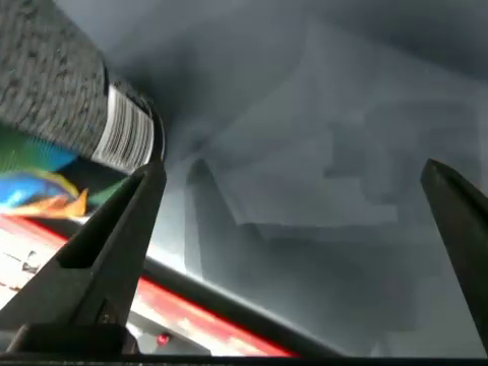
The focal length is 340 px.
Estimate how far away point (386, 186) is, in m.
0.151
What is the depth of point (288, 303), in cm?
14.1
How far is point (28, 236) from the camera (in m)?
0.156
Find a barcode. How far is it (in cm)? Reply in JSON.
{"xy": [123, 150], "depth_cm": 13.3}
